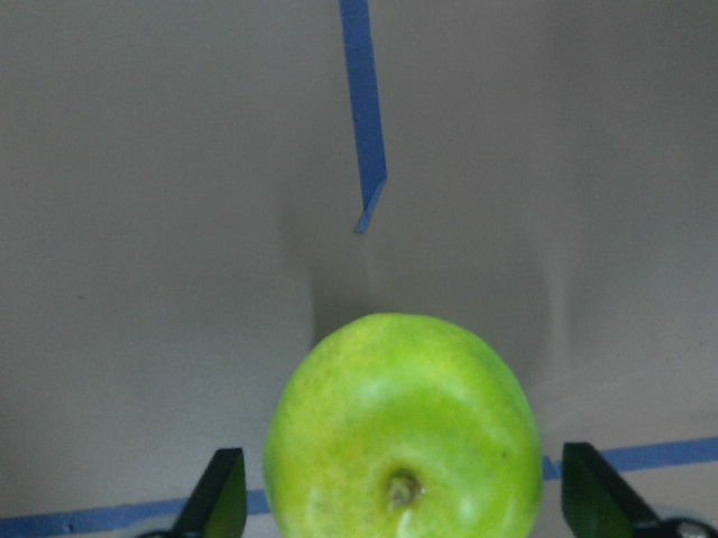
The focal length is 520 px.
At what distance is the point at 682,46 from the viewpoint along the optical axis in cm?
17.9

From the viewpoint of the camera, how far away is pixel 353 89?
0.603 ft

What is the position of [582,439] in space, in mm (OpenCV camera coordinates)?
(84, 65, 197)

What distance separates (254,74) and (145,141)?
0.046 metres

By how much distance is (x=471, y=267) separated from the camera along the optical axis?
7.48 inches

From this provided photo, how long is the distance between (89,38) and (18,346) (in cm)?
11.8

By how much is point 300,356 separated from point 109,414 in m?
0.077

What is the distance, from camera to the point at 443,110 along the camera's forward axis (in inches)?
7.23

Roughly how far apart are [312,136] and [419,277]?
64mm

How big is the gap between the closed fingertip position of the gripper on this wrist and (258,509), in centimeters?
7.6

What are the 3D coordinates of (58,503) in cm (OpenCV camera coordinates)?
(-12.0, 9.3, 20.6)

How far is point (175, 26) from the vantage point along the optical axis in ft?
0.600

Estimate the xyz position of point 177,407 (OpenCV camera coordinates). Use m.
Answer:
(-0.070, 0.053, 0.199)

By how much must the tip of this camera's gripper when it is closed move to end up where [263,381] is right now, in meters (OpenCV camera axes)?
(-0.049, -0.015, 0.037)

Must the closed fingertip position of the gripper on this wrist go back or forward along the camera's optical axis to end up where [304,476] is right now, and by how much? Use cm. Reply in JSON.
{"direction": "back", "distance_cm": 2.0}

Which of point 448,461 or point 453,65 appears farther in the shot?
point 453,65

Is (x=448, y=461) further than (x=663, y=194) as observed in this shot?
No

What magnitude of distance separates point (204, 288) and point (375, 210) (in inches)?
2.73

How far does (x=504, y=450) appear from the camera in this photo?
0.139 meters

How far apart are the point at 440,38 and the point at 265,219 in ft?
0.289

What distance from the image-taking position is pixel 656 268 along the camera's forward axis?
0.618 feet

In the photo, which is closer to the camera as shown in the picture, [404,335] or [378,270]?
[404,335]

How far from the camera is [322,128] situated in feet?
0.609

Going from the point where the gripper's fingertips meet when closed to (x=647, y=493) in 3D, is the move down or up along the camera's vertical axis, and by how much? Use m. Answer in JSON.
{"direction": "down", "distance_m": 0.028}

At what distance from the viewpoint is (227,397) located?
7.81 inches
